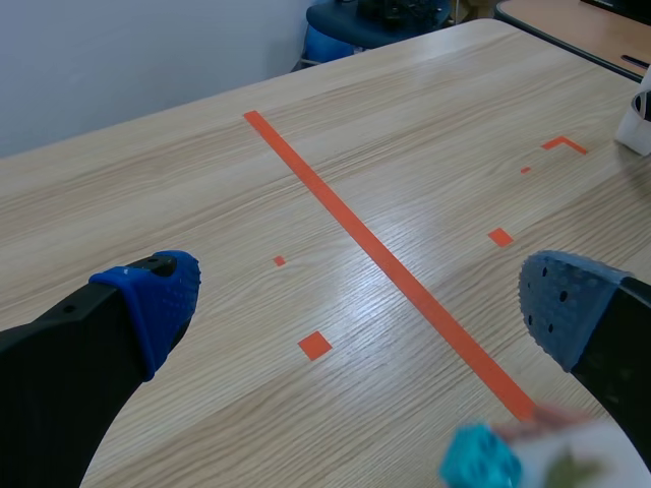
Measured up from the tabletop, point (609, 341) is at 21.6 centimetres.
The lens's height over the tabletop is 29.2 centimetres.
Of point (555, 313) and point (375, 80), point (375, 80) is lower.
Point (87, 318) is 22.4 centimetres above the tabletop.
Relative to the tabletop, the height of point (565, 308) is 21.1 centimetres.
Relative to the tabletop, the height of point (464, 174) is 0.0 centimetres.
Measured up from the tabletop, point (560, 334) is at 20.6 centimetres.
